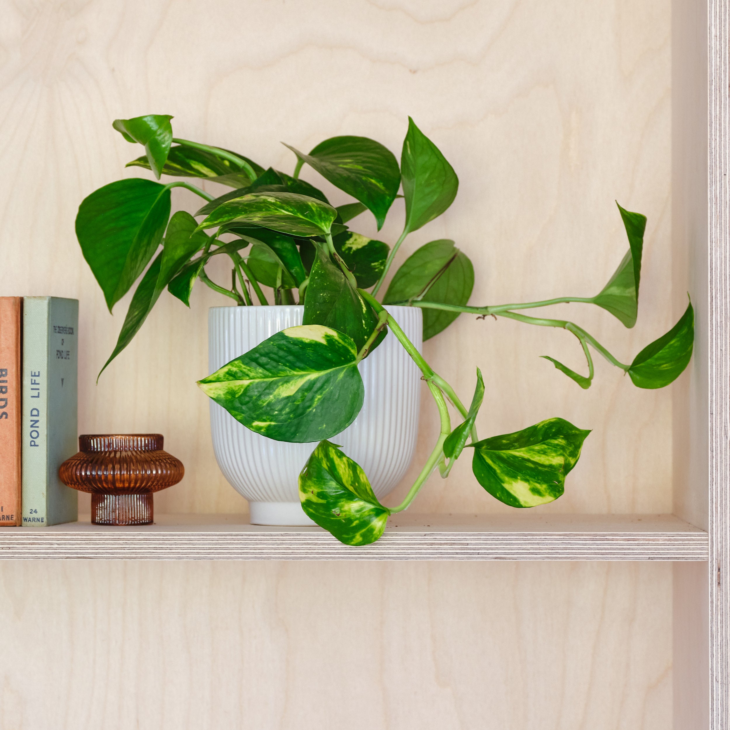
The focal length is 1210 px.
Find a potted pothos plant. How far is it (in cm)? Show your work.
Location: (343, 307)
Edge pixels: (93, 193), (584, 430)
Apparent span = sqrt((584 - 93)**2 + (430 - 193)**2) = 545 px
Physical span ~ 33.8 cm
Depth = focal length * physical span / apparent span = 1210 * 33.8 / 545 = 75.0 cm
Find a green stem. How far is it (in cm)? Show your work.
Location: (498, 307)
Edge pixels: (393, 302), (592, 302)
Apparent span = 592 - 393 = 199 px
Physical span ~ 13.0 cm
Depth = focal length * physical span / apparent span = 1210 * 13.0 / 199 = 79.0 cm
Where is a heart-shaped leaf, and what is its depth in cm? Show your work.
Location: (293, 385)
Edge pixels: (208, 395), (360, 377)
Apparent span = sqrt((360 - 208)**2 + (395 - 377)**2) = 153 px
Physical span ~ 8.5 cm
Depth = focal length * physical span / apparent span = 1210 * 8.5 / 153 = 67.2 cm
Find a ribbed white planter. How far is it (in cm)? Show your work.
Location: (357, 441)
Edge pixels: (212, 432), (418, 397)
Apparent span = sqrt((418 - 212)**2 + (432 - 397)**2) = 209 px
Physical span ~ 13.0 cm
Depth = focal length * physical span / apparent span = 1210 * 13.0 / 209 = 75.3 cm
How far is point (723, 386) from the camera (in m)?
0.722
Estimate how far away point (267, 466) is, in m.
0.745
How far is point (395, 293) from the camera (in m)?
0.834
